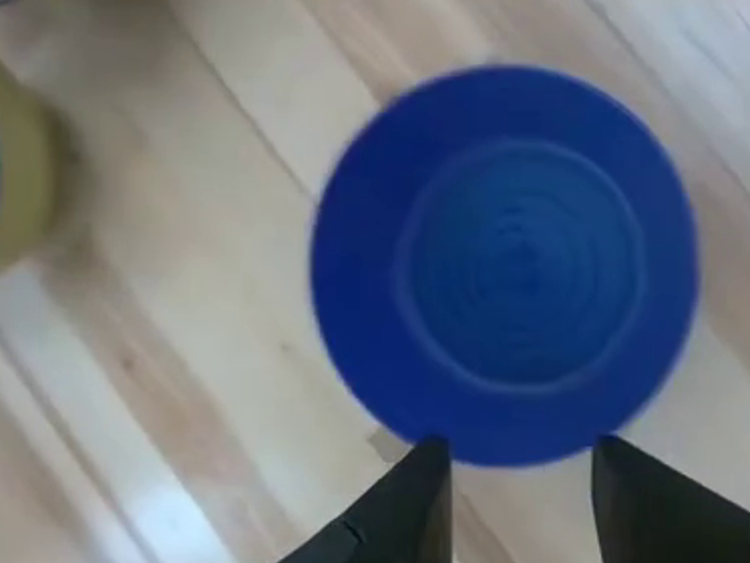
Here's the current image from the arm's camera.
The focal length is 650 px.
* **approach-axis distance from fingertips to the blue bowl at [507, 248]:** 13.8 cm
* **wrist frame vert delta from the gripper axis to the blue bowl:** up by 0.6 cm
